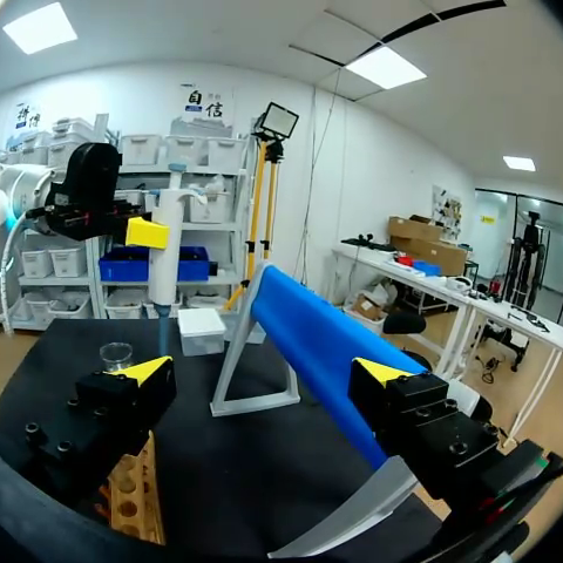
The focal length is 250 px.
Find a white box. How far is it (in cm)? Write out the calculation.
Location: (201, 325)
Endpoints: (179, 333), (224, 329)
Apparent size = √((224 − 179)² + (333 − 329)²) = 45 px
Physical size ≈ 10.3 cm
Depth = focal length × physical size ÷ apparent size = 250 × 10.3 ÷ 45 = 57.2 cm
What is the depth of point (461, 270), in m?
2.671
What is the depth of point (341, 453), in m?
0.301
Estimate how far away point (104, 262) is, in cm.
152.6
